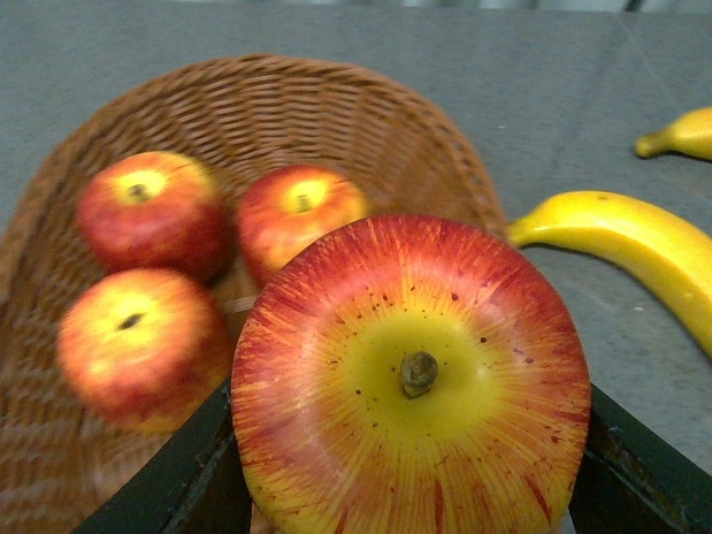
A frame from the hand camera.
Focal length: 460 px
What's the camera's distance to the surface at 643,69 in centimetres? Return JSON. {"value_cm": 43.6}
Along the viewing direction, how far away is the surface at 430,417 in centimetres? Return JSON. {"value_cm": 7.2}
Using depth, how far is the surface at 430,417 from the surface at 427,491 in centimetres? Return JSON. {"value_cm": 1.1}
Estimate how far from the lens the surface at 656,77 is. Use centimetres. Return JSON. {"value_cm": 42.9}
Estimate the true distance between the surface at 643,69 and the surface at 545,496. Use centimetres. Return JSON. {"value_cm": 49.4}
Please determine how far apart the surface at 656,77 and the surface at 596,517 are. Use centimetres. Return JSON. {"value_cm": 48.1}
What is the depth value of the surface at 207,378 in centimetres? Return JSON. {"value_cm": 19.4}
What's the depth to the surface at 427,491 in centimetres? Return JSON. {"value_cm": 6.6}
